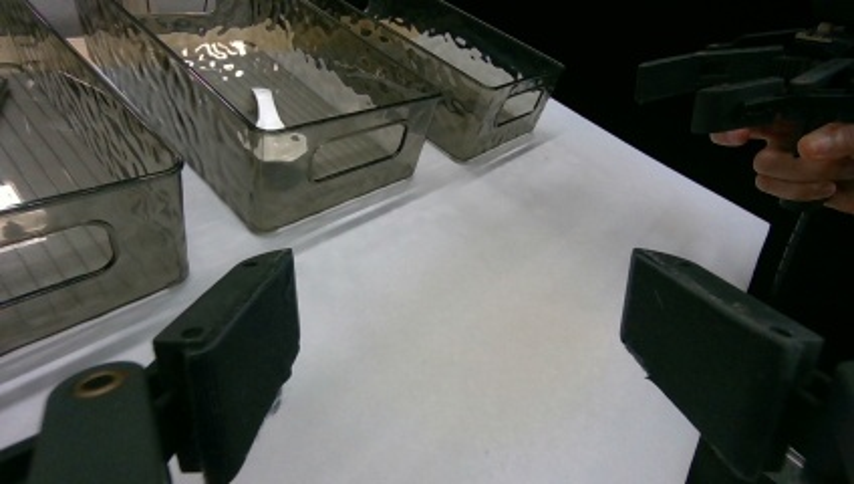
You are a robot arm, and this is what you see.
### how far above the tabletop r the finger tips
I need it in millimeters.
About 132 millimeters.

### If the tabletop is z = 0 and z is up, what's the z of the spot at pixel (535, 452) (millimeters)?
About 0 millimeters.

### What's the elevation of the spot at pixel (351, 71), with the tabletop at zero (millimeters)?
About 45 millimeters.

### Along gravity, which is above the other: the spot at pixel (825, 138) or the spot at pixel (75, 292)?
The spot at pixel (825, 138).

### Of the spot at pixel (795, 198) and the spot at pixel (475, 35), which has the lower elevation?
The spot at pixel (475, 35).

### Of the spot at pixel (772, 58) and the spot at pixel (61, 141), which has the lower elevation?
The spot at pixel (61, 141).

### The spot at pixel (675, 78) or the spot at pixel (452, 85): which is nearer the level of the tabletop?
The spot at pixel (452, 85).

